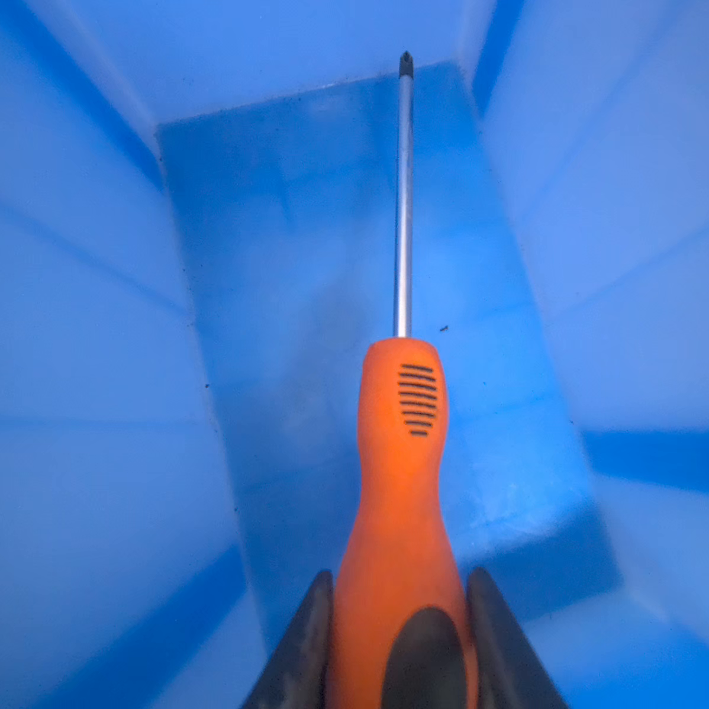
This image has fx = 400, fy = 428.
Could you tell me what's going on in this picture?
A gripper with dark fingers is holding a screwdriver by its orange handle, with the metal shaft pointing away from the camera. Behind it is the inside of a blue container, which looks empty apart from a few tiny dark specks.

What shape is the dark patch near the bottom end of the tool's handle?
The dark patch is a rounded oval.

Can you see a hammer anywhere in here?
No, there is no hammer in view.

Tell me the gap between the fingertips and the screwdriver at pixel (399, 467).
about 0.030 m

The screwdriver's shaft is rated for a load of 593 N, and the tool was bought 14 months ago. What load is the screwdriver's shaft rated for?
The shaft is rated for a load of 593 N.

